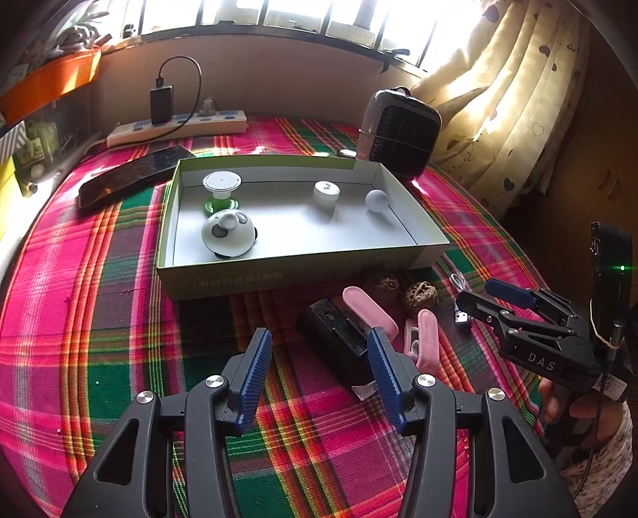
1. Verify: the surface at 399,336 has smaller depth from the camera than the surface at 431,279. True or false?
true
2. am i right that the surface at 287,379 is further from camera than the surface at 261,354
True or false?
true
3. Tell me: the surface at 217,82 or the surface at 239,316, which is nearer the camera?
the surface at 239,316
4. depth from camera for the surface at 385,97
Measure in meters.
0.261 meters
